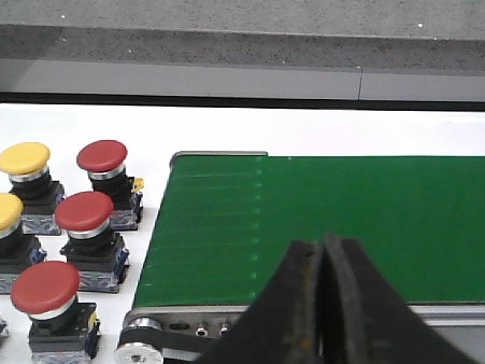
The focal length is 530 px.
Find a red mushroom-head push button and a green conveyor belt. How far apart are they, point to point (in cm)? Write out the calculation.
Red mushroom-head push button: at (44, 290), depth ≈ 31.6 cm
Green conveyor belt: at (455, 229), depth ≈ 37.7 cm
Difference across the image ≈ 26.2 cm
Depth difference = 37.7 - 31.6 = 6.1 cm
Distance = sqrt(difference across the image^2 + depth difference^2) = sqrt(26.2^2 + 6.1^2) = 26.9 cm
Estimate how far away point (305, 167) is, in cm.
42.9
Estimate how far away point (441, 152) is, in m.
0.570
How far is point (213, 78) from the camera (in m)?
0.601
